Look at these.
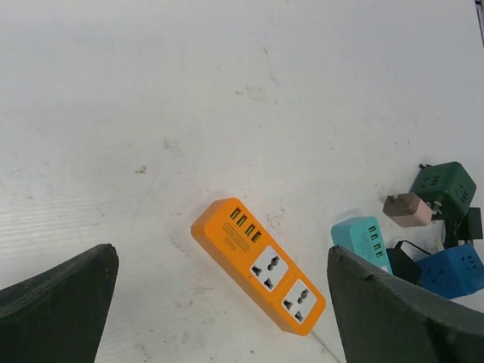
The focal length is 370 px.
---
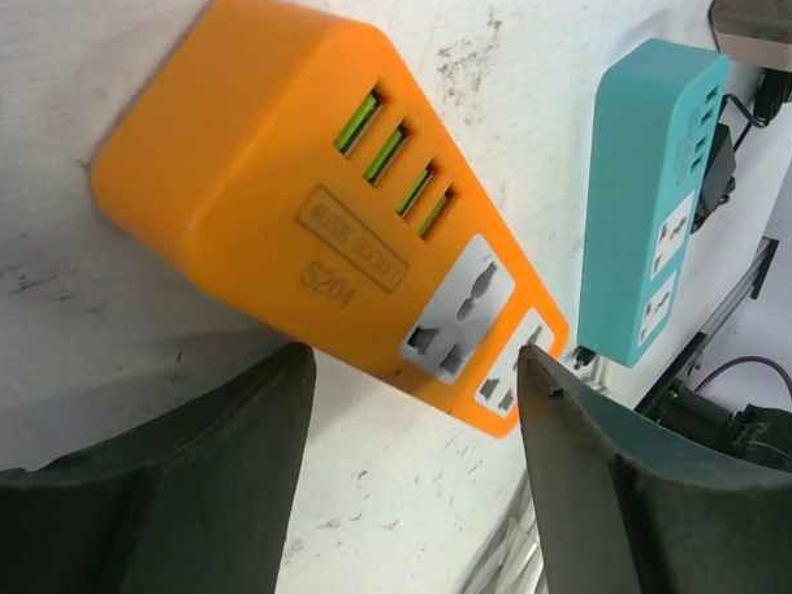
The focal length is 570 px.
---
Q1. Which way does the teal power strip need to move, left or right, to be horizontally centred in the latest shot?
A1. left

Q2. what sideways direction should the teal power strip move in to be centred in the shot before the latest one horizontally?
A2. left

